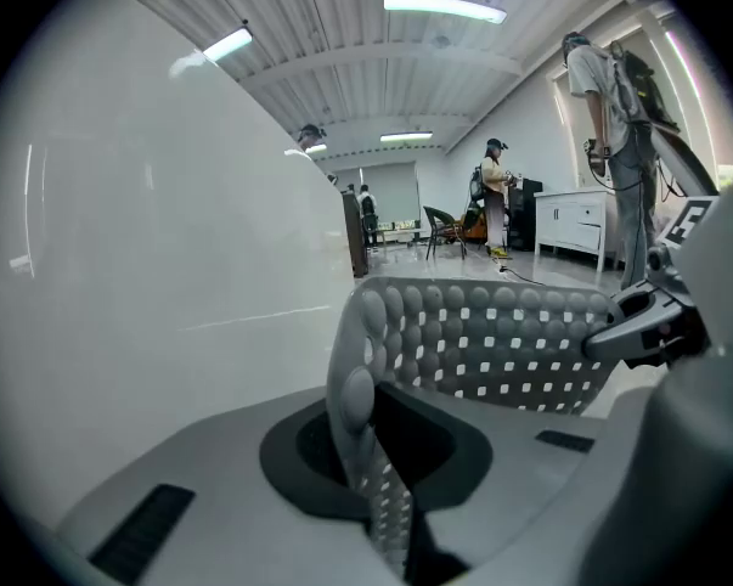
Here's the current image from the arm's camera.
How far apart, point to point, are the point at (344,167) and the point at (371,133)? Report lengths in feet. A rough figure will do. -> 6
Judging by depth only, is the point at (427,176) nearer to the viewer than the point at (371,133)? (Y/N) -> N.
How far is the point at (424,172) from me, looking through this camera? Report lengths in feet. A rough figure will do. -> 17
Are the camera and the point at (399,209) separated by more than 30 ft? (Y/N) -> N.
Of the point at (344,167) and the point at (528,252), is the latter farther from the camera? (Y/N) -> N.
